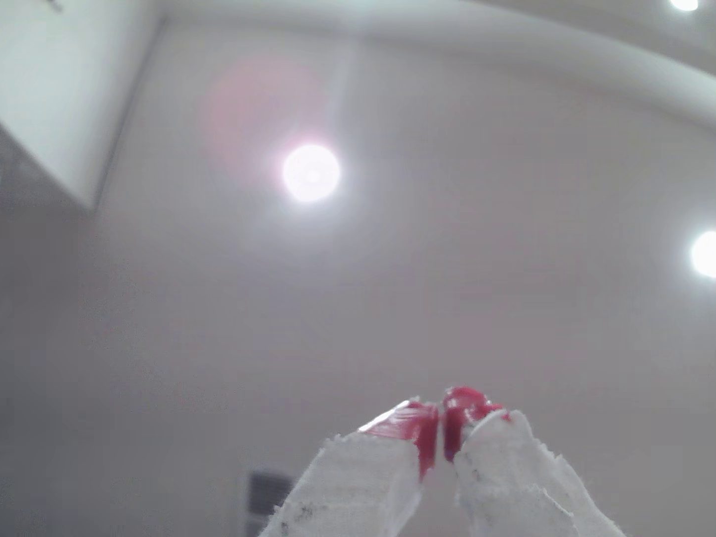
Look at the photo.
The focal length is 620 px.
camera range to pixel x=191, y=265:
45 inches
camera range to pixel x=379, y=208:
47 inches
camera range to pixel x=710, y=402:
45 inches
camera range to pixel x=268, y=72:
49 inches
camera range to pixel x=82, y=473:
41 inches
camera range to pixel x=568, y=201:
48 inches
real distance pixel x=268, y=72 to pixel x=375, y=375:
27 inches
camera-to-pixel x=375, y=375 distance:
44 inches
